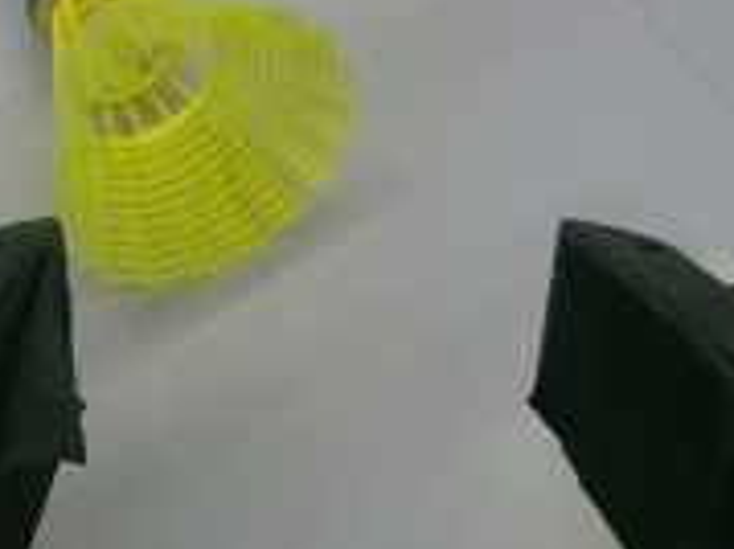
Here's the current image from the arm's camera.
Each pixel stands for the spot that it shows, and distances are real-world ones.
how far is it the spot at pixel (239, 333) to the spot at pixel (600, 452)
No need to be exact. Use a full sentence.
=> Measured point to point, the spot at pixel (239, 333) and the spot at pixel (600, 452) are 108 millimetres apart.
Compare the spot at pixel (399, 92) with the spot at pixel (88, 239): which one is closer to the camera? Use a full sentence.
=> Comparing how far the spot at pixel (399, 92) and the spot at pixel (88, 239) are from the camera, the nearer is the spot at pixel (88, 239).
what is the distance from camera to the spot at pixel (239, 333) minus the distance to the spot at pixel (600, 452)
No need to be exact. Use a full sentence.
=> How much farther the spot at pixel (239, 333) is than the spot at pixel (600, 452) from the camera: 93 millimetres.
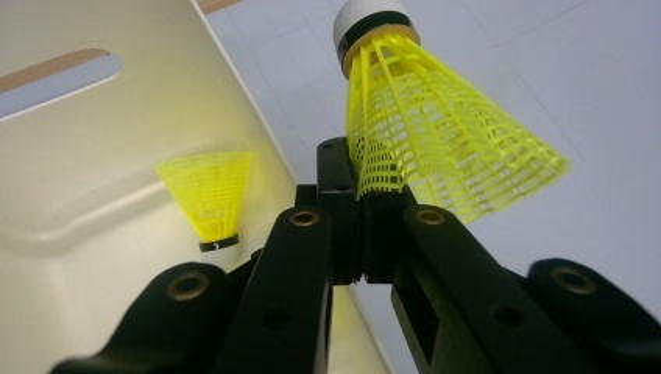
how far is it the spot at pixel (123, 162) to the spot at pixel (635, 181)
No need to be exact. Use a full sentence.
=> Measured point to point, the spot at pixel (123, 162) and the spot at pixel (635, 181) are 426 millimetres apart.
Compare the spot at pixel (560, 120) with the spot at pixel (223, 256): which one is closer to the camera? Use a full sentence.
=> Comparing how far the spot at pixel (560, 120) and the spot at pixel (223, 256) are from the camera, the nearer is the spot at pixel (223, 256).
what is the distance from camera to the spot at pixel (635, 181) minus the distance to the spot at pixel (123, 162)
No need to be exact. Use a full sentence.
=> How much farther the spot at pixel (635, 181) is than the spot at pixel (123, 162) from the camera: 43 millimetres.
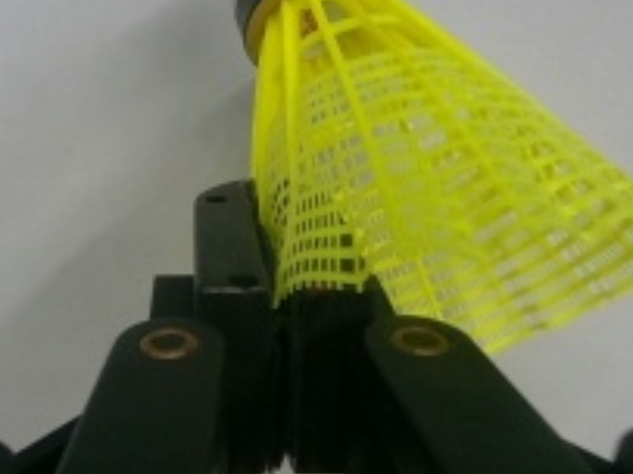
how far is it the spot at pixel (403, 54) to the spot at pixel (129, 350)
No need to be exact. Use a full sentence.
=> Measured point to point, the spot at pixel (403, 54) and the spot at pixel (129, 350) are 55 millimetres apart.
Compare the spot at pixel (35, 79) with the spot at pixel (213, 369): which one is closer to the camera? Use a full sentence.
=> Comparing how far the spot at pixel (35, 79) and the spot at pixel (213, 369) are from the camera, the nearer is the spot at pixel (213, 369).
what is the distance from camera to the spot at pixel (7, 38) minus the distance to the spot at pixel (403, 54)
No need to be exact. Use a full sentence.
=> How much farther the spot at pixel (7, 38) is than the spot at pixel (403, 54) from the camera: 39 millimetres.
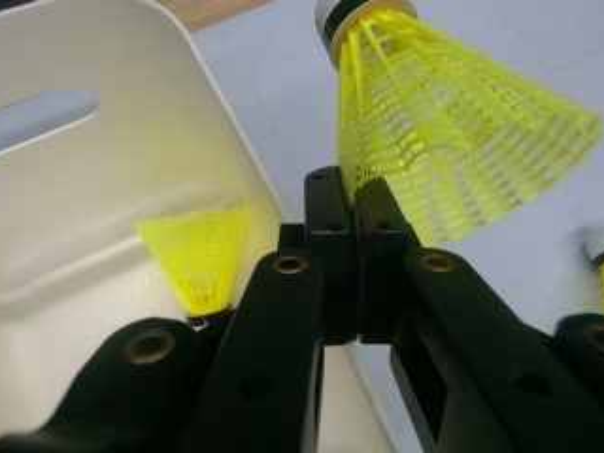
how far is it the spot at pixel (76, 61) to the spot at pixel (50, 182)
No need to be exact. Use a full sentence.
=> Measured point to point, the spot at pixel (76, 61) and the spot at pixel (50, 182) are 83 millimetres apart.
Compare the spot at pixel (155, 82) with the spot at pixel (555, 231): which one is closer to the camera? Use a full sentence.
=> Comparing how far the spot at pixel (155, 82) and the spot at pixel (555, 231) are from the camera, the nearer is the spot at pixel (155, 82).
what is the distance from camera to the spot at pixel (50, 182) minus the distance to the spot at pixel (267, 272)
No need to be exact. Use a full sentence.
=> How much farther the spot at pixel (50, 182) is than the spot at pixel (267, 272) from the camera: 147 millimetres.
